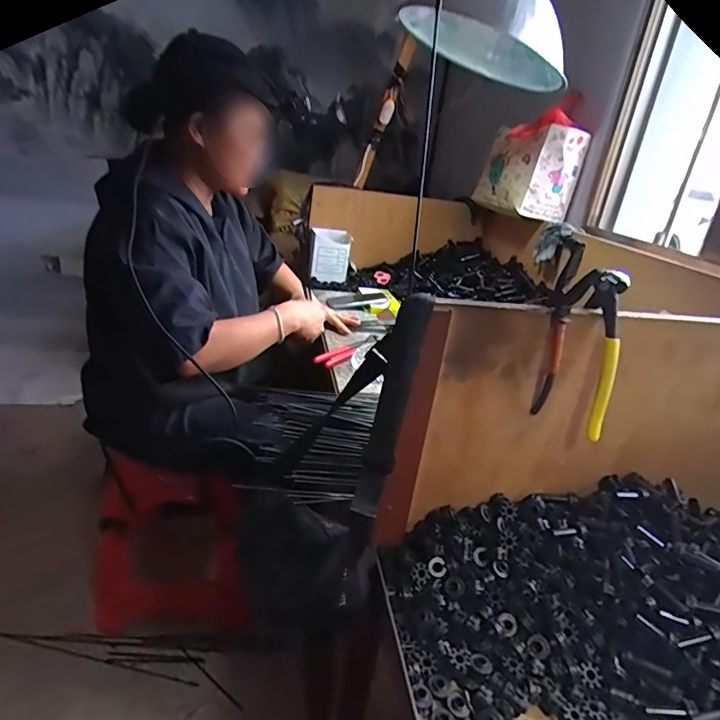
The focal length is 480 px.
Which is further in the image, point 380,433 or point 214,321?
point 214,321

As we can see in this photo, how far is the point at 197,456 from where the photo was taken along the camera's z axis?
1.071 metres

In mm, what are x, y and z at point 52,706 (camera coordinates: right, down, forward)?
(-679, 765, 1061)

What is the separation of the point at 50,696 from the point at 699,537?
52.33 inches

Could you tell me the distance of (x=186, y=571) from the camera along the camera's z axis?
121.7 cm

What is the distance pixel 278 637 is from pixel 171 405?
0.687 metres

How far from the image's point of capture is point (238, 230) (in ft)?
3.650

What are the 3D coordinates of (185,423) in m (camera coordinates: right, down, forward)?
(-0.370, 0.134, 1.021)

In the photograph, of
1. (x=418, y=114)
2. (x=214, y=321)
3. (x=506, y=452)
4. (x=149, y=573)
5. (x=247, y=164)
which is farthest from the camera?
(x=418, y=114)

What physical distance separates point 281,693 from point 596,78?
1.742 m

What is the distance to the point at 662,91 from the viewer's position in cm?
124.3

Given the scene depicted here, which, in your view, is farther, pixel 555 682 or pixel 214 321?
pixel 214 321

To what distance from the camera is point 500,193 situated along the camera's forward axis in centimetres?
146.2

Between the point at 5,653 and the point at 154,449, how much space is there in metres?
0.675

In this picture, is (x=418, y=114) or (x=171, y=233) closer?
(x=171, y=233)

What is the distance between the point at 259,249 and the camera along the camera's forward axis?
126.3cm

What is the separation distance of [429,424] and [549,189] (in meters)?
1.128

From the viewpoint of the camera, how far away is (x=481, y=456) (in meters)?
0.514

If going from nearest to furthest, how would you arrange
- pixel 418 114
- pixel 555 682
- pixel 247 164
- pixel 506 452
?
pixel 555 682 → pixel 506 452 → pixel 247 164 → pixel 418 114

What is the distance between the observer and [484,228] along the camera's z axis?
1722 mm

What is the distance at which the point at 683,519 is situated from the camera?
0.510 meters

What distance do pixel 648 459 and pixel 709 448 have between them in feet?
0.271

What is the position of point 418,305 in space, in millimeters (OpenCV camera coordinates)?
(51, -47, 414)
